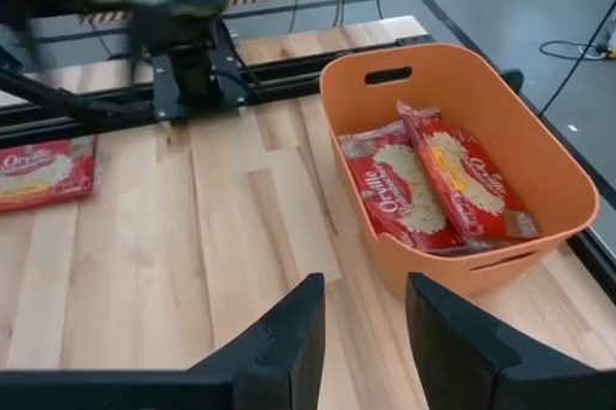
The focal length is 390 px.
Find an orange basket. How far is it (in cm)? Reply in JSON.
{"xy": [454, 84], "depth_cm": 46.7}
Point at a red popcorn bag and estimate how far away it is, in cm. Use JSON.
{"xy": [27, 175], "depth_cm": 46.3}
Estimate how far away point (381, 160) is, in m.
0.416
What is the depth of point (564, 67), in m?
2.176
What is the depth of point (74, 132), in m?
0.523
